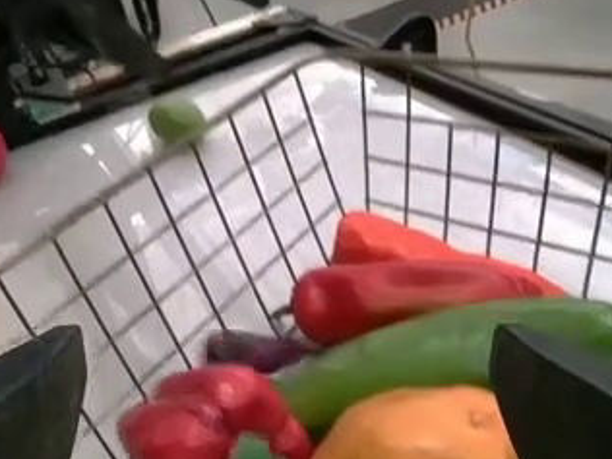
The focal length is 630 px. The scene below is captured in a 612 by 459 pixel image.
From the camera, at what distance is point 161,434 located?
9.54 inches

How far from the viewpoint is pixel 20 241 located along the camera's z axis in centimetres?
48.5

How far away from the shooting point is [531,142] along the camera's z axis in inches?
19.32

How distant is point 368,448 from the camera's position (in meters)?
0.235

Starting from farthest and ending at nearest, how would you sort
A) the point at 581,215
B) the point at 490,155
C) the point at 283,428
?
the point at 490,155, the point at 581,215, the point at 283,428

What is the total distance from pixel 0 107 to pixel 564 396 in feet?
2.150

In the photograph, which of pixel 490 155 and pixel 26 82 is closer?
pixel 490 155

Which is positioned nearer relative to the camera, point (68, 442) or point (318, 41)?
point (68, 442)

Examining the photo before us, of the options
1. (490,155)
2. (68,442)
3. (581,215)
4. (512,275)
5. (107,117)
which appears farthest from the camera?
(107,117)

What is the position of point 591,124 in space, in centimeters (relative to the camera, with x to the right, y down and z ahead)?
(19.8, -7.3, 46.9)

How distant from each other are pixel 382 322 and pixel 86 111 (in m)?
0.462

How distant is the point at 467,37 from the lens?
2.840m

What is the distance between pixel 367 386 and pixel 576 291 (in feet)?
0.473

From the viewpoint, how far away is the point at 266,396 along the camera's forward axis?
258 millimetres

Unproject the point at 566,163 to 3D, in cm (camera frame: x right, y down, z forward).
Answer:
(17.8, -4.5, 46.0)

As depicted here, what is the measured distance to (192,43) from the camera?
76.7 centimetres

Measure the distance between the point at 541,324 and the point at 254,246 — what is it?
19.8cm

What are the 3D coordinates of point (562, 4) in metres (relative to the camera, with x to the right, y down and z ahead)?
(1.147, -1.017, 3.023)

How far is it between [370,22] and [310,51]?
8.615ft

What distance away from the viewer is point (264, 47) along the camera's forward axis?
72.6 centimetres

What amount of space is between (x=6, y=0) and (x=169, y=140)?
322mm

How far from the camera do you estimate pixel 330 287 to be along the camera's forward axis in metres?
0.345
